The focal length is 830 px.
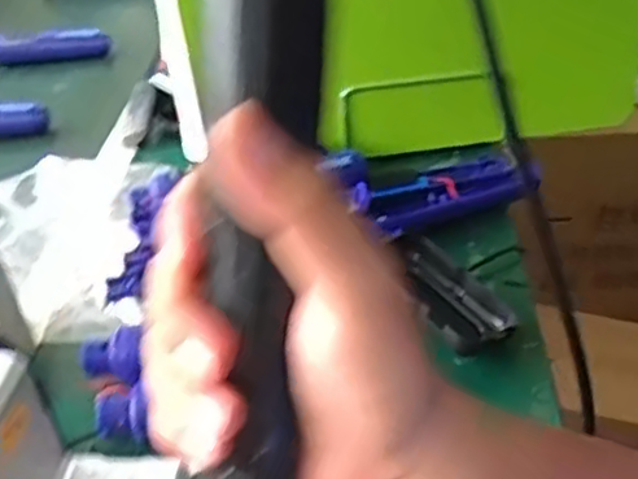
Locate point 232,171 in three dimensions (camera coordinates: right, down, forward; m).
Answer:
(-0.022, -0.018, 0.219)

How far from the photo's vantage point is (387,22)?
0.76 metres

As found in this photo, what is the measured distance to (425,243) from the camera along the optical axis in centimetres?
58.5

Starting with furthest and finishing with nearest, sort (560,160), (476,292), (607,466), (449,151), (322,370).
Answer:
(560,160) → (449,151) → (476,292) → (607,466) → (322,370)

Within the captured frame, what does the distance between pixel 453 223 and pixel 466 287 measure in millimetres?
100

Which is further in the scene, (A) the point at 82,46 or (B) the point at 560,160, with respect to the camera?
(B) the point at 560,160

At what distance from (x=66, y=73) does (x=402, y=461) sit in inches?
34.63

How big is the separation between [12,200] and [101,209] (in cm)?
7.0

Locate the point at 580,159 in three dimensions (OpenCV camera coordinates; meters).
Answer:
(0.438, -0.135, 1.359)

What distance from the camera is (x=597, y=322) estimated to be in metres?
1.24

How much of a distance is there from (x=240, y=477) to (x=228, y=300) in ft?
0.19

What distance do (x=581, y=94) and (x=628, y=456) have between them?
3.214 feet

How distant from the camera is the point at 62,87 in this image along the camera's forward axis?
3.363 feet

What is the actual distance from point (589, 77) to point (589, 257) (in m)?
0.41

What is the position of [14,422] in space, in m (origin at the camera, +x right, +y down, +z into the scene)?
(-0.125, 0.075, 0.353)

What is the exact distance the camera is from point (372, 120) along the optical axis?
28.75 inches

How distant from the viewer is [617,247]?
1.45 m

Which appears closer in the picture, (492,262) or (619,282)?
(492,262)

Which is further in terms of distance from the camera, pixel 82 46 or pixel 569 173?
pixel 569 173

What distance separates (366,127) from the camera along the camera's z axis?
73.8cm

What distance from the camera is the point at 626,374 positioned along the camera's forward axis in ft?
4.04

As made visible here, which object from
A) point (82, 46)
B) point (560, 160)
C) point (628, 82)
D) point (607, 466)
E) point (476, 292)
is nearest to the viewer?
point (607, 466)

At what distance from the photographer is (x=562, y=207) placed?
4.668 ft
